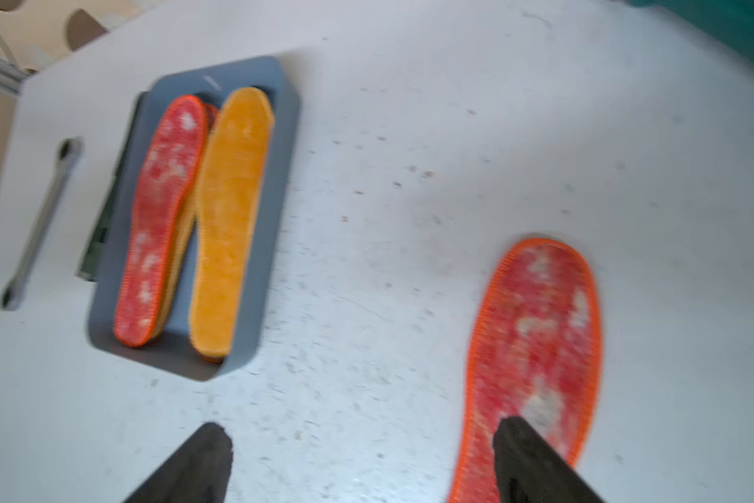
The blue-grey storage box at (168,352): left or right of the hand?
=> Left, judging by the image.
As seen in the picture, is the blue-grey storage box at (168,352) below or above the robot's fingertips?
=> The blue-grey storage box at (168,352) appears above the robot's fingertips in the picture.
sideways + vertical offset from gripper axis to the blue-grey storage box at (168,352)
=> It's 0.185 m left and 0.148 m down in the gripper's frame.
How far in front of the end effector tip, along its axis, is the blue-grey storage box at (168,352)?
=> About 0.194 m along the axis.
